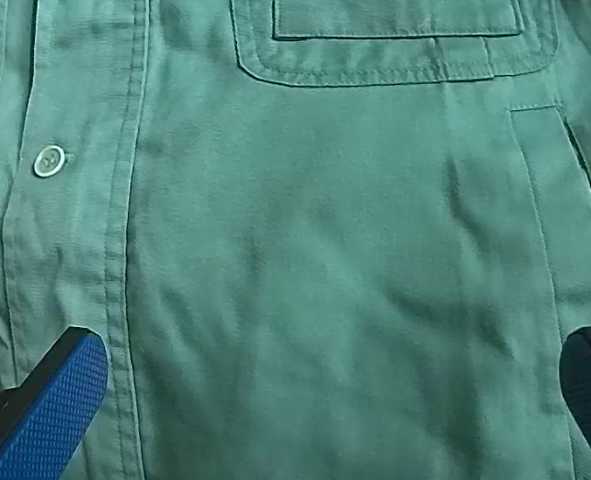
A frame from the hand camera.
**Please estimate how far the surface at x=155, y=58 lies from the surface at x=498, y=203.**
15.7 cm

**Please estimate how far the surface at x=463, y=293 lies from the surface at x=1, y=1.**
27.1 cm

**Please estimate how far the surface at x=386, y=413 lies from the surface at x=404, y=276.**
5.1 cm

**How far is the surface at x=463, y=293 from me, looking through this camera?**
18.9 cm

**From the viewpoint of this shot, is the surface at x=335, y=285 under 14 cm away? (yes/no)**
No

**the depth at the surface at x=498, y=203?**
19.1 cm

